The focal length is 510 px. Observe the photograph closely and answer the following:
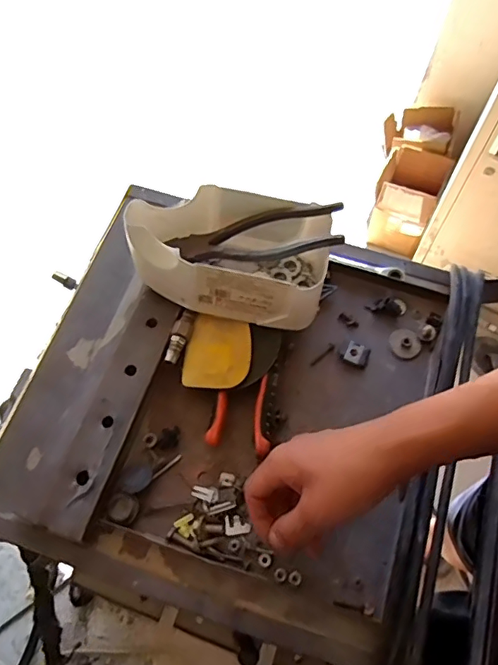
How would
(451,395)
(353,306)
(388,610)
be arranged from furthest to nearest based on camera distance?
(353,306) → (388,610) → (451,395)

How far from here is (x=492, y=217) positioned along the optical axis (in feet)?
4.108

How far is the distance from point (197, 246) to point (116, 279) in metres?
0.133

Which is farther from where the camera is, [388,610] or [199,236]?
[199,236]

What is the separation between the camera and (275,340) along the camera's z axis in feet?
1.563

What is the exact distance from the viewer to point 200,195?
46.0 cm

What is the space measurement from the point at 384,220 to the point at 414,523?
1238 millimetres

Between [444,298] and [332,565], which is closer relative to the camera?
[332,565]

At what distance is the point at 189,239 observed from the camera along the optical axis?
48.4 centimetres

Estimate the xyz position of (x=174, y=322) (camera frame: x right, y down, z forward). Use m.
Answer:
(-0.070, -0.009, 0.486)

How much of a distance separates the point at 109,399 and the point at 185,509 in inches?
4.59

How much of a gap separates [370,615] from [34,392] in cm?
36.6

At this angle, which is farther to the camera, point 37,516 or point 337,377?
point 337,377

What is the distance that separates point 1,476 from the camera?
0.460 meters

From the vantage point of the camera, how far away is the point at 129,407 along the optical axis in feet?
1.501

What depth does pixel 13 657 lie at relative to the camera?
3.956 feet

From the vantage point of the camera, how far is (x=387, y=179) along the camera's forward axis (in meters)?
1.556

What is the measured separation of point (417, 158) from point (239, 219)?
4.010 ft

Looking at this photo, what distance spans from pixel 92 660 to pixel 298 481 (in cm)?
111.3

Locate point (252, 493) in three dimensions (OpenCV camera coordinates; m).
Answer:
(0.002, 0.122, 0.388)

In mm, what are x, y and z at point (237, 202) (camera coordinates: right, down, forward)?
(-10, -116, 460)

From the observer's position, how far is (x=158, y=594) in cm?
42.2

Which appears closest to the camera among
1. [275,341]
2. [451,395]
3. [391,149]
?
[451,395]
